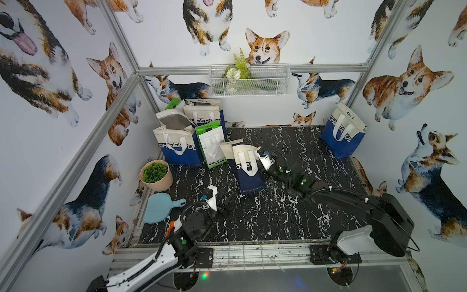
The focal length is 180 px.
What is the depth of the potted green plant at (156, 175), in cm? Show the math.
Edges: (156, 159), (156, 191)
True size: about 15.9 cm
Size in the image = 191 - 159 = 32 px
Depth = focal length * true size / size in the image = 180 * 15.9 / 32 = 89.4 cm
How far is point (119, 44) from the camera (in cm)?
81.4
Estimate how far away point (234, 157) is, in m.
0.789
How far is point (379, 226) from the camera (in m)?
0.428
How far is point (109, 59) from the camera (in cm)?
76.1
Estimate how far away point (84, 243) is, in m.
0.615
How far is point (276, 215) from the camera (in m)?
0.868
